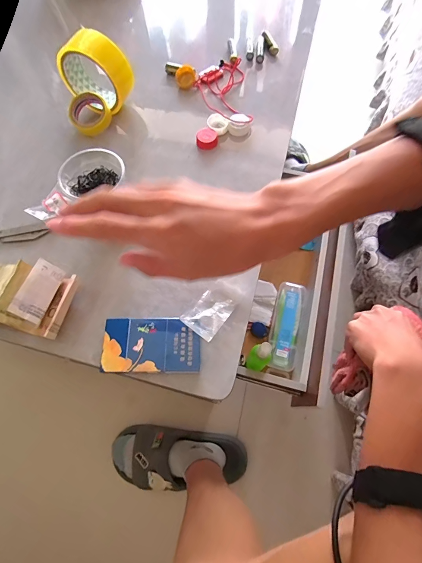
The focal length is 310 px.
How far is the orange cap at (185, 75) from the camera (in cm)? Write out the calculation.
Edge pixels: (185, 64), (185, 90)
Actual size ≈ 4.1 cm
Size in pixels = 90 - 64 = 26 px
Distance = focal length × actual size / size in pixels = 310 × 4.1 / 26 = 48.9 cm
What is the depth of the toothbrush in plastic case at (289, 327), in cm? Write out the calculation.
Edge pixels: (292, 283), (277, 370)
Actual size ≈ 16.3 cm
Size in pixels = √((292 - 277)² + (370 - 283)²) = 88 px
Distance = focal length × actual size / size in pixels = 310 × 16.3 / 88 = 57.4 cm
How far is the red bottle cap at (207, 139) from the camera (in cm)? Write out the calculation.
Edge pixels: (207, 127), (207, 150)
Actual size ≈ 3.3 cm
Size in pixels = 150 - 127 = 23 px
Distance = focal length × actual size / size in pixels = 310 × 3.3 / 23 = 44.5 cm
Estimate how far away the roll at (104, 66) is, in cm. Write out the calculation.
Edge pixels: (60, 48), (131, 91)
Actual size ≈ 11.6 cm
Size in pixels = √((131 - 60)² + (91 - 48)²) = 83 px
Distance = focal length × actual size / size in pixels = 310 × 11.6 / 83 = 43.3 cm
